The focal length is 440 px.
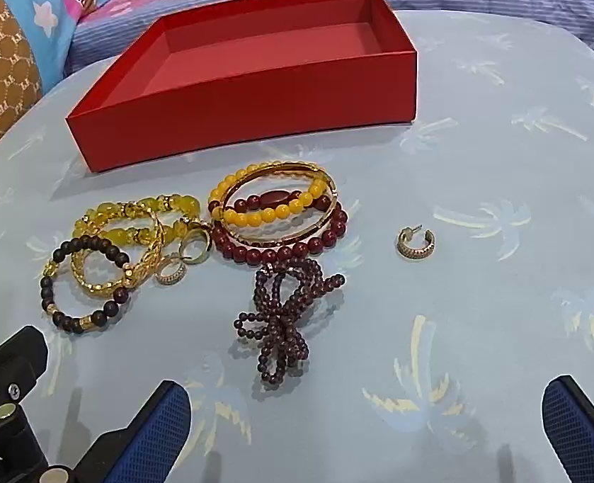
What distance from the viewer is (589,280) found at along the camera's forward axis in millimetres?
172

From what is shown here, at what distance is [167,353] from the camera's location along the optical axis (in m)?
0.188

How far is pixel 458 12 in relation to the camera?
18.07 inches

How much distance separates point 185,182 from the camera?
0.906ft

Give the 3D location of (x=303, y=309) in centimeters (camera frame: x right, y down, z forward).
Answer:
(0.2, 2.9, 18.5)

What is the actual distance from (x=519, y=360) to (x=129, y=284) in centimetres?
18.4

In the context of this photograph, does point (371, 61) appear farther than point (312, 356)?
Yes

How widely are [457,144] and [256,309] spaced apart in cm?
16.1

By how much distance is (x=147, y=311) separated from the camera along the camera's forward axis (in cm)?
20.6

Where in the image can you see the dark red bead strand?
(288, 320)

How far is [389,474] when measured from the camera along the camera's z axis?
0.441 ft

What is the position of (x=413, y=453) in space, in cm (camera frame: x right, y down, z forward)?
(3.9, 7.5, 13.8)

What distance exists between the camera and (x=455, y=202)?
0.728 ft

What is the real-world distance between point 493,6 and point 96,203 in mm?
511

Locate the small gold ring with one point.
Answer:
[416,241]

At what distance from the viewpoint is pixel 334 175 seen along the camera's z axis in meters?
0.254

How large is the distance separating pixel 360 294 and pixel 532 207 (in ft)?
0.351

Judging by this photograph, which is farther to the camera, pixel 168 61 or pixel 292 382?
pixel 168 61
